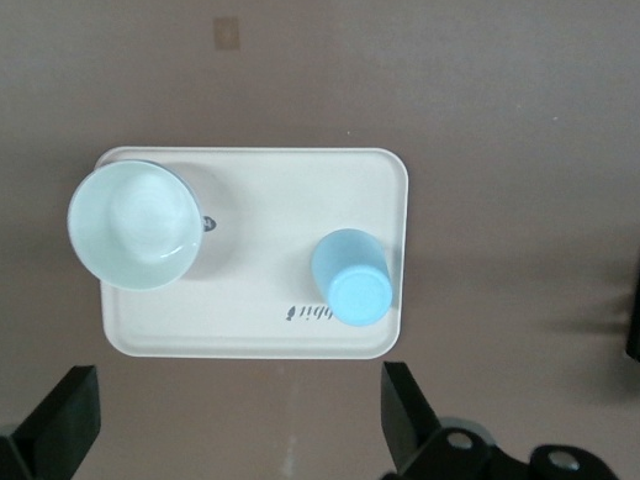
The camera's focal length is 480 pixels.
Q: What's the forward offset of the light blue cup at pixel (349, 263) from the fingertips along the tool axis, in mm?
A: Roughly 246mm ahead of the tips.
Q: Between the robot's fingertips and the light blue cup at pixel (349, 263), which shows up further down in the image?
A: In the image, the robot's fingertips appear further down.
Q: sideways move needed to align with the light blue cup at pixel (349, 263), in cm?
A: Something like 7.6cm to the right.
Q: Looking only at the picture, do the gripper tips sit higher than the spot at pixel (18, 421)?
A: Yes.
